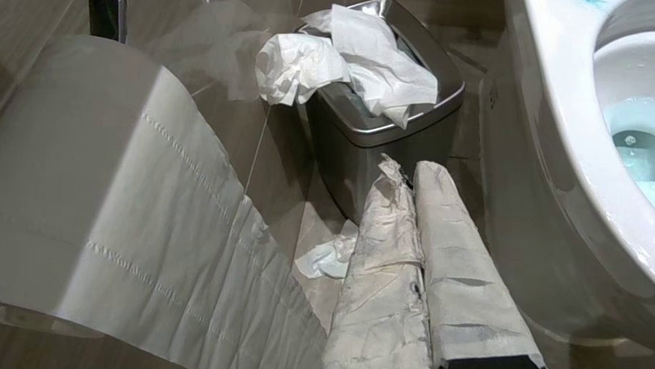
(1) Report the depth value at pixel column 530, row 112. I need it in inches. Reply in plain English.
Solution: The distance between the lens and pixel column 530, row 112 is 17.7 inches.
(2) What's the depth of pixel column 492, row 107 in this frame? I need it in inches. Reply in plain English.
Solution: Pixel column 492, row 107 sits 32.6 inches from the camera.
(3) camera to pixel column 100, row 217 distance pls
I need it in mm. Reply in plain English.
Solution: Relative to the camera, pixel column 100, row 217 sits at a depth of 164 millimeters.
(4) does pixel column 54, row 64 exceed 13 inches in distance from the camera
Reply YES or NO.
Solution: NO.
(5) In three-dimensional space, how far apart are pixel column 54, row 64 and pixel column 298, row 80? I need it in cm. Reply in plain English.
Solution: The direct distance between pixel column 54, row 64 and pixel column 298, row 80 works out to 43.9 centimeters.
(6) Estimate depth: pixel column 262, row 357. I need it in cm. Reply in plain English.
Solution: Pixel column 262, row 357 is at a depth of 35.9 centimeters.
